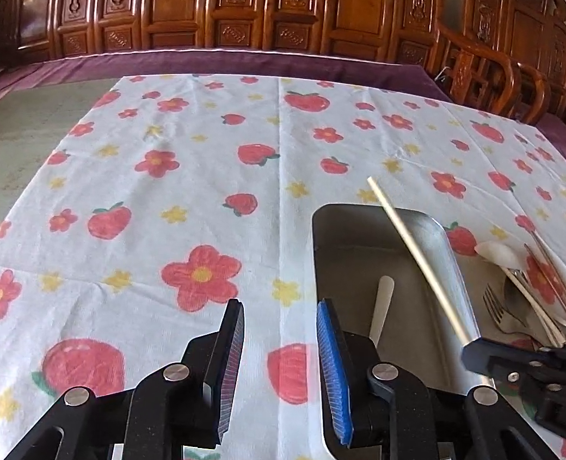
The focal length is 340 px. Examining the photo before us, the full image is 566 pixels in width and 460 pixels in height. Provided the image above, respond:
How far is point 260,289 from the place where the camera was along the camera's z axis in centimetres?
28.0

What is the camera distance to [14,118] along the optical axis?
476mm

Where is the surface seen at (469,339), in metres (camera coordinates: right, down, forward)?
(0.133, 0.079, 0.203)

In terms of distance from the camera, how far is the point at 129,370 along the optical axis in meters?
0.21

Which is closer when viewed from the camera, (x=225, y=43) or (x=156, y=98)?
(x=156, y=98)

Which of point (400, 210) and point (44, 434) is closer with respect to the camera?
point (44, 434)

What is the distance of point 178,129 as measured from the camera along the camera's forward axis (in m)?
0.45

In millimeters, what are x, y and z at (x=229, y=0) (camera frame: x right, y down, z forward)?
(-199, -852, 1024)

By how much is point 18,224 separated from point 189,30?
1090 mm

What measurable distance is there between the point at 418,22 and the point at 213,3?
79.4 centimetres

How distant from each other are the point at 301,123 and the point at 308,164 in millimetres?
110

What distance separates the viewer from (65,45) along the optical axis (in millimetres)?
1054

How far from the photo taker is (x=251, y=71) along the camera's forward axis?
0.93 m

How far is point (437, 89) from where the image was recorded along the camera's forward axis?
99.7 cm

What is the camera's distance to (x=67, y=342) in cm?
22.0

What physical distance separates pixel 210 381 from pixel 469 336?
20.5cm

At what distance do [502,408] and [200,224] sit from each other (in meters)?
0.30

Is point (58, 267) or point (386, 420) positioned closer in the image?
point (386, 420)

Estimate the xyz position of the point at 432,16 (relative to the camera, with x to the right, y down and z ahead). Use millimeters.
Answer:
(595, -846, 1033)

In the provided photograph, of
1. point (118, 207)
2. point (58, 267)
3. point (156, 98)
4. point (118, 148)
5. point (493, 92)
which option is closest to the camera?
point (58, 267)

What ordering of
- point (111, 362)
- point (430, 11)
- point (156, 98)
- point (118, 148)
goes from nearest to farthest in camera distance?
point (111, 362) < point (118, 148) < point (156, 98) < point (430, 11)

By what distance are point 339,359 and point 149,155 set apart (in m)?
0.39

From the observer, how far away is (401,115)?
0.56 metres
